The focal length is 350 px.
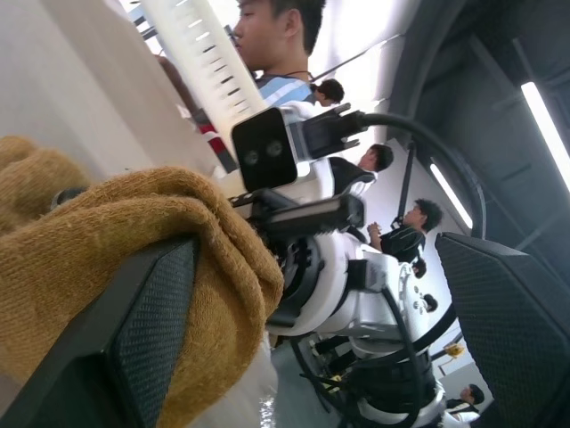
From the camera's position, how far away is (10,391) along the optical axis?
83mm

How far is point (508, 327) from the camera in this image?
2.68 inches

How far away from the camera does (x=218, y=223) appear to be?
0.095 m

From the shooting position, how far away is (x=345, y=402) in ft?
0.886

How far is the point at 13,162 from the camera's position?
0.113 m

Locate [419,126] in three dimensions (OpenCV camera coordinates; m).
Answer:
(0.058, -0.039, 0.154)

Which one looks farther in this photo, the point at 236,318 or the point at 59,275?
the point at 236,318

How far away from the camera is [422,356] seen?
0.239 m

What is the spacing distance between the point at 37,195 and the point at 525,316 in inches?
5.31

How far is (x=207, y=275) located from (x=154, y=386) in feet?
0.112

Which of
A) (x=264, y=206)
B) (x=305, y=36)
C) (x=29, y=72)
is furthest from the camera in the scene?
(x=305, y=36)

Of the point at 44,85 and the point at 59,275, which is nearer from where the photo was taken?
the point at 59,275

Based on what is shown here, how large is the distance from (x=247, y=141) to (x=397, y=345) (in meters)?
0.169

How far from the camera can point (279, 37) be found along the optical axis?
91.7cm

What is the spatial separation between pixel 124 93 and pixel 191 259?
29.4 centimetres

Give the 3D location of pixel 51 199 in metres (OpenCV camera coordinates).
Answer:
(-0.079, -0.005, 0.116)

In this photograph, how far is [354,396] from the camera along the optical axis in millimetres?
266

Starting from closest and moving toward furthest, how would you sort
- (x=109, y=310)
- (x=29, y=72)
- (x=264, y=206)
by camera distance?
1. (x=109, y=310)
2. (x=264, y=206)
3. (x=29, y=72)

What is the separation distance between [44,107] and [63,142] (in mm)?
22

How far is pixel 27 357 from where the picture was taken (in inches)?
3.12

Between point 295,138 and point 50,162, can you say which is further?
point 295,138

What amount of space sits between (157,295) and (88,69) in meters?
0.275

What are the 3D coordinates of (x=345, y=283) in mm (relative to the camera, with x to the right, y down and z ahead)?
(32, 37, 190)
